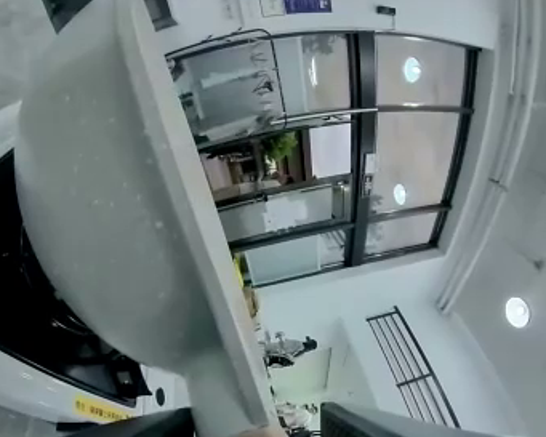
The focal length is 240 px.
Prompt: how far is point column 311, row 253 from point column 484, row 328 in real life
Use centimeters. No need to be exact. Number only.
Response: 336

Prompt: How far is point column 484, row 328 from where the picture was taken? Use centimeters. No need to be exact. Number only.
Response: 312

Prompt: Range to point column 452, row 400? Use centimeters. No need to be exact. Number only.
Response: 252

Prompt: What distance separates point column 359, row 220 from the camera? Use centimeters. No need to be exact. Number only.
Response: 332

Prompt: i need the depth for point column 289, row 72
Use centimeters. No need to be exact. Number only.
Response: 242

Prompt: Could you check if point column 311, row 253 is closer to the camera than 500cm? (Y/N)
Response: Y

